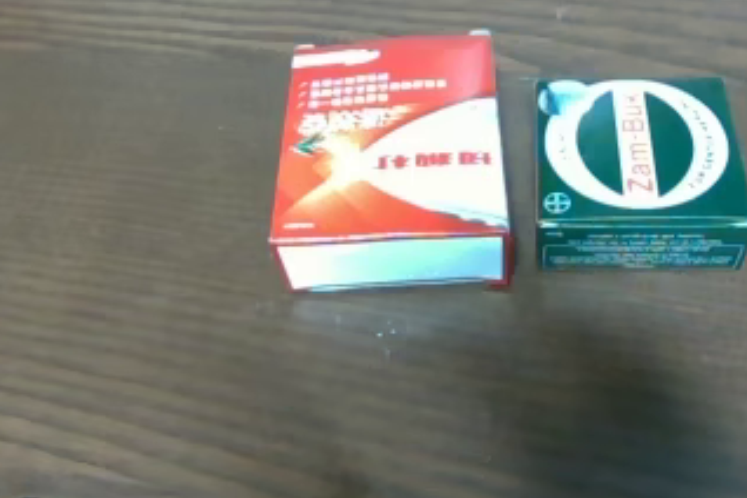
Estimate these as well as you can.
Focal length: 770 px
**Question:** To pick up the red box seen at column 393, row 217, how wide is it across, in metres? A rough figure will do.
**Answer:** Approximately 0.07 m.

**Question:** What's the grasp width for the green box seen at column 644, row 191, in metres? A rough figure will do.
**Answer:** Approximately 0.06 m.

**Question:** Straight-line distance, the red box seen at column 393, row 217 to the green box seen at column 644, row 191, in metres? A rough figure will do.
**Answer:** Approximately 0.07 m.

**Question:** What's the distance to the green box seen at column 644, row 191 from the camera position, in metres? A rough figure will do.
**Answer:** Approximately 0.23 m.

